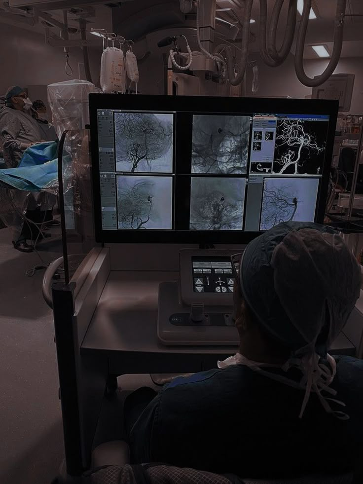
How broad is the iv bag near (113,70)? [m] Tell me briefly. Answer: The physical width of the iv bag near (113,70) comes out to 0.162 meters.
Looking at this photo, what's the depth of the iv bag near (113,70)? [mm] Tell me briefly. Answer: Along the camera's viewing axis, the iv bag near (113,70) is 3623 millimeters out.
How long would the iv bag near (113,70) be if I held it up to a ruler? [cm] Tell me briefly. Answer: The longest side of the iv bag near (113,70) is approximately 30.0 centimeters.
